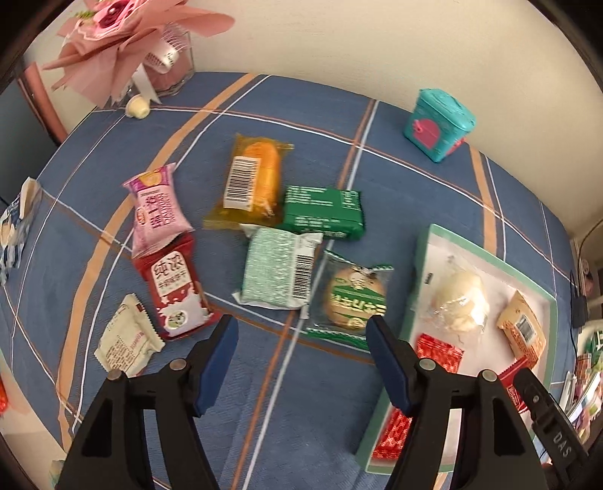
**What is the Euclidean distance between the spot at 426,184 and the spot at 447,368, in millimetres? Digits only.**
213

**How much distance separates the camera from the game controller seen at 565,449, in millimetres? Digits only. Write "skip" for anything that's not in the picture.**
skip

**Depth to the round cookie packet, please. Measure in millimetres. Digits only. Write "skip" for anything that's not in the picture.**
177

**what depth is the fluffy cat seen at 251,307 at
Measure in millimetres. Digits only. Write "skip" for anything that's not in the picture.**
skip

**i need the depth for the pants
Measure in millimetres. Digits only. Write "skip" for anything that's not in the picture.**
skip

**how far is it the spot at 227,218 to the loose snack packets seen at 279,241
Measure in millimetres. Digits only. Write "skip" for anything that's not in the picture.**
53

